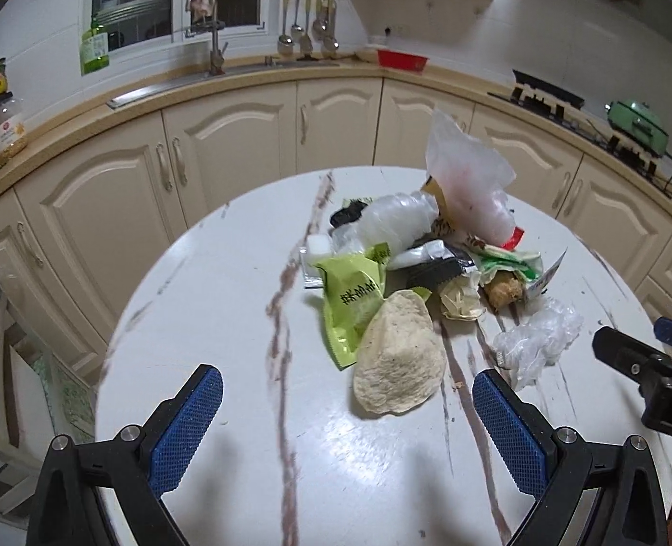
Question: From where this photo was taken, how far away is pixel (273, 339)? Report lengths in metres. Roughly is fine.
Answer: roughly 0.24 m

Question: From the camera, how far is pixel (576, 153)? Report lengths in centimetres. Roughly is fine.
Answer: roughly 71 cm

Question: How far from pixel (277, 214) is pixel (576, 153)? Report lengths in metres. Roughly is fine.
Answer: roughly 0.96 m

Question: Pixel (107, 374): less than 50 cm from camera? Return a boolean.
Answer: true

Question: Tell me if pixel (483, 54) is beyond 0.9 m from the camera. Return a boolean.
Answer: true

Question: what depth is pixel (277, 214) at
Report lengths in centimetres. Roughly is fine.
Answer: roughly 37 cm

